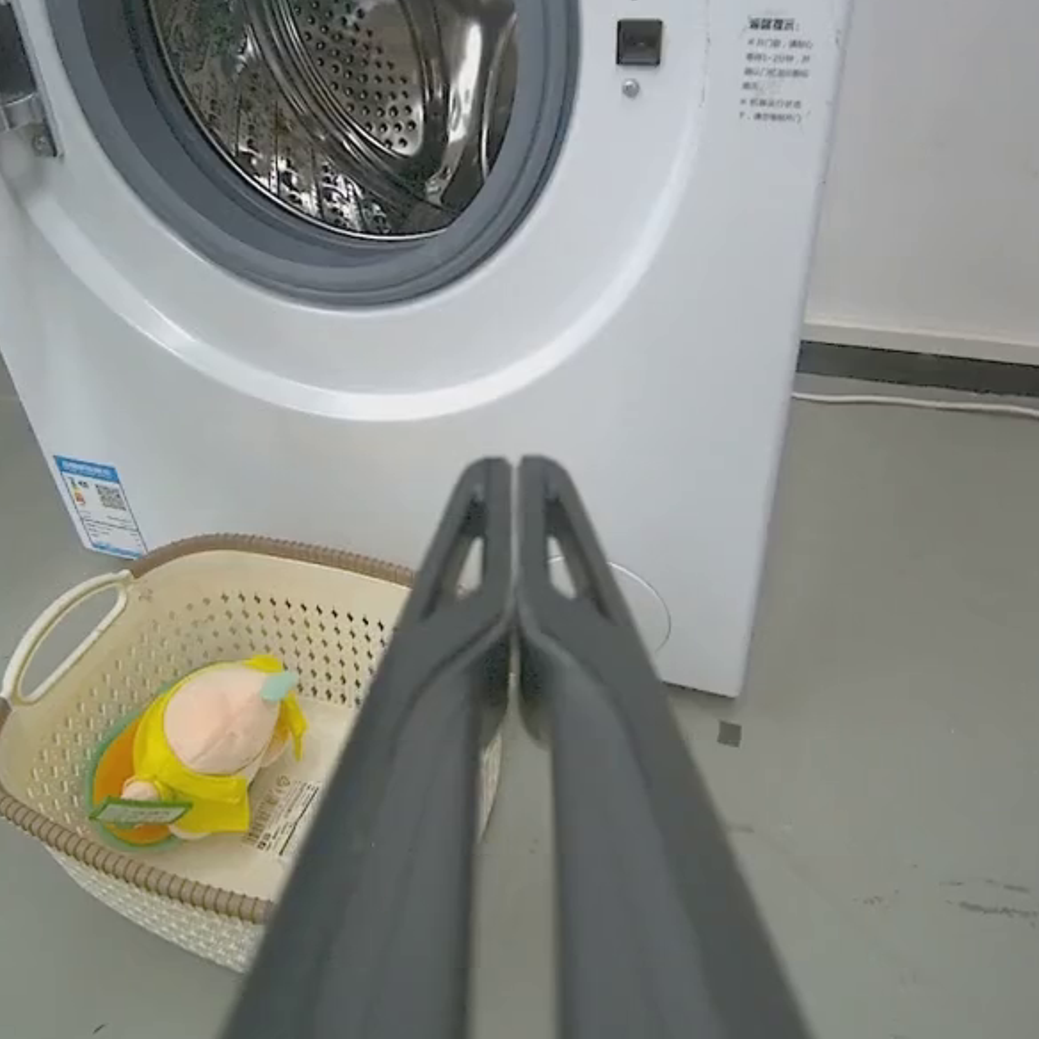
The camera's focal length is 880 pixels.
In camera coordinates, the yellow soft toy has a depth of 51.9 centimeters.
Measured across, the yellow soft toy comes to 9.7 centimeters.
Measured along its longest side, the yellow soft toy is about 14.5 centimeters.
